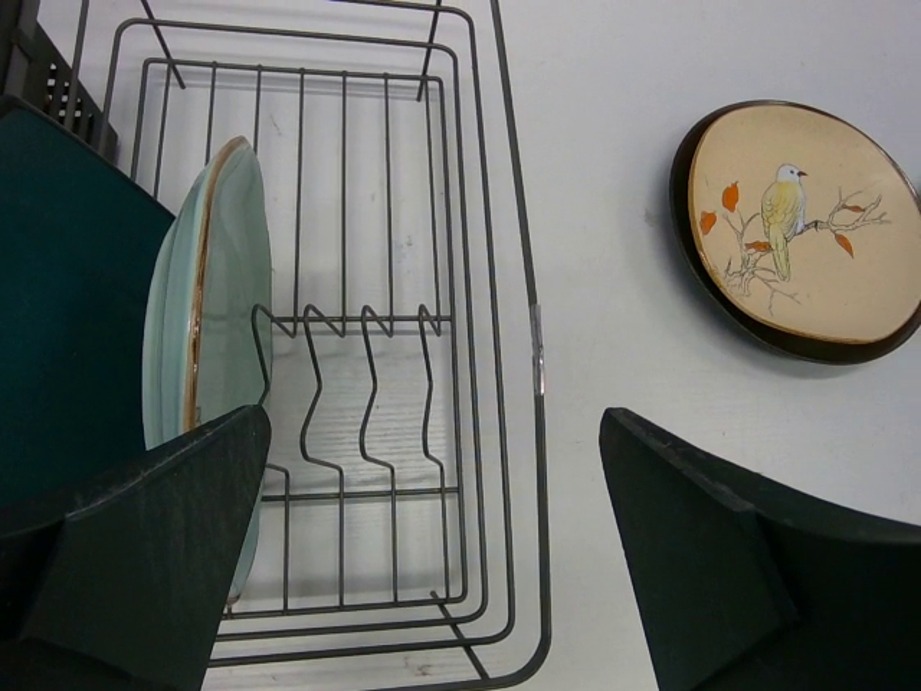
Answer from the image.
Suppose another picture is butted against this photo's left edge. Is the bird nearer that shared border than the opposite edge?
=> No
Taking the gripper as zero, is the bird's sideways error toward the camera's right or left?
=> Right
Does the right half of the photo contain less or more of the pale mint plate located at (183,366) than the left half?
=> Less
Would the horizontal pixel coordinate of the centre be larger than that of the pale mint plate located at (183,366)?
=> Yes
